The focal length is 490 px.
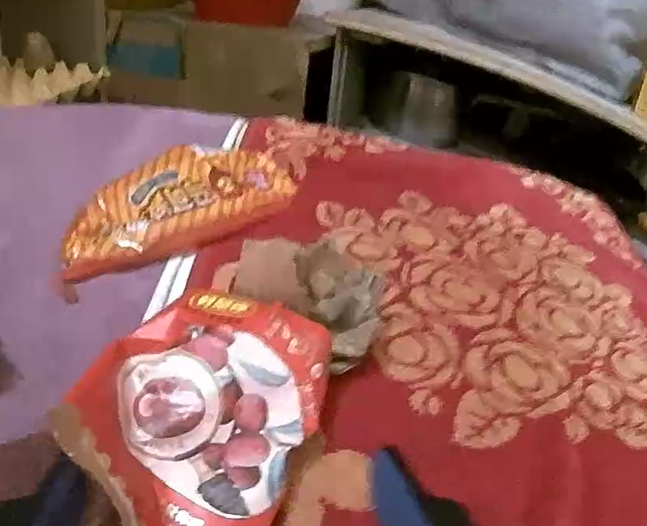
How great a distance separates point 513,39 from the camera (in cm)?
68.3

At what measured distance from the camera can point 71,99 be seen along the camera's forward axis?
61.8 centimetres

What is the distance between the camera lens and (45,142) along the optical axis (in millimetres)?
318

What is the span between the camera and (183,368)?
14.0 cm

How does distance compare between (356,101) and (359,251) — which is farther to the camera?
(356,101)

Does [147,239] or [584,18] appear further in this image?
[584,18]

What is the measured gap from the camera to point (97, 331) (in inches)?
7.39

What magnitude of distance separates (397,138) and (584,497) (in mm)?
724

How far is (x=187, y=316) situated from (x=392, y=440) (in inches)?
3.46

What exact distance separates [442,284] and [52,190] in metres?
0.239

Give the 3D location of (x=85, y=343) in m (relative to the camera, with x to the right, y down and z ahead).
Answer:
(-0.097, 0.032, 0.181)

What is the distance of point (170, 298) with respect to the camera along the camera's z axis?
8.36 inches

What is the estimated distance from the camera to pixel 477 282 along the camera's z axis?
0.874ft

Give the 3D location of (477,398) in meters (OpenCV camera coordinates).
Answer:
(0.068, 0.055, 0.197)

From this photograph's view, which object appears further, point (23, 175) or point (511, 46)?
point (511, 46)

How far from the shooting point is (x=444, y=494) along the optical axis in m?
0.157

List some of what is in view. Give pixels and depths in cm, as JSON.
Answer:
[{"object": "red floral cloth", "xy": [503, 315], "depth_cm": 24.5}, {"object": "orange wrapper", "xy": [178, 199], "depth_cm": 23.9}, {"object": "red snack packet", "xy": [210, 417], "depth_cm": 13.7}]

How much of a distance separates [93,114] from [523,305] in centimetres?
34.4
